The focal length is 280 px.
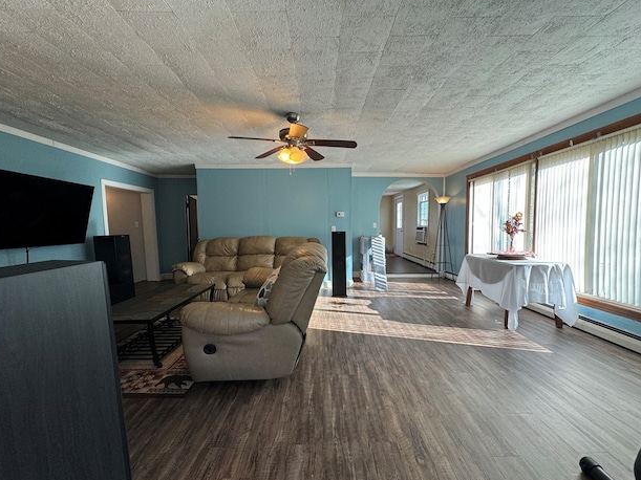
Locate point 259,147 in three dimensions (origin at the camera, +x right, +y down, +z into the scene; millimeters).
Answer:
(-916, -1396, 4188)

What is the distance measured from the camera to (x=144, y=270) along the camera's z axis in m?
6.25

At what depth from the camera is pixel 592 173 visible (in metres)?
3.03

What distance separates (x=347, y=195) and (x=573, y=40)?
378 cm

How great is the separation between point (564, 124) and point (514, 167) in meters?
0.94

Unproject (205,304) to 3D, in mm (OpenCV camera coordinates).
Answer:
(-874, 491, 2091)

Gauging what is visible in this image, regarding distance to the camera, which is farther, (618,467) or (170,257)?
(170,257)

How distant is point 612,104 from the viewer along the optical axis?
109 inches

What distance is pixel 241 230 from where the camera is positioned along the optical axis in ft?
17.8

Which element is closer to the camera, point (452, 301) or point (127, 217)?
point (452, 301)

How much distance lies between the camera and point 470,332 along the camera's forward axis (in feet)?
10.2

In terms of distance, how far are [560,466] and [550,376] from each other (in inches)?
39.8

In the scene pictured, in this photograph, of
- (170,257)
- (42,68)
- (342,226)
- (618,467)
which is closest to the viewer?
(618,467)

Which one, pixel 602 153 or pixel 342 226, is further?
pixel 342 226

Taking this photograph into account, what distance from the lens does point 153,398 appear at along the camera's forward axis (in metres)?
1.99

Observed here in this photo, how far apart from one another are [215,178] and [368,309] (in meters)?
3.75

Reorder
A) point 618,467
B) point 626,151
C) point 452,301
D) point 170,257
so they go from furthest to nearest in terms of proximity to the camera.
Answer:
point 170,257 → point 452,301 → point 626,151 → point 618,467

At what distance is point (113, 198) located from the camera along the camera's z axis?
6.00 m

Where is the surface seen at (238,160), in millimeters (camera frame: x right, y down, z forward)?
(-1487, -1437, 5054)

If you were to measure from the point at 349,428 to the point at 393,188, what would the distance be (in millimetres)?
8041

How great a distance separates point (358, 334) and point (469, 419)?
147 cm

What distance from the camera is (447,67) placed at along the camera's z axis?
2117mm

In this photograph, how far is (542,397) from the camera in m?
1.93
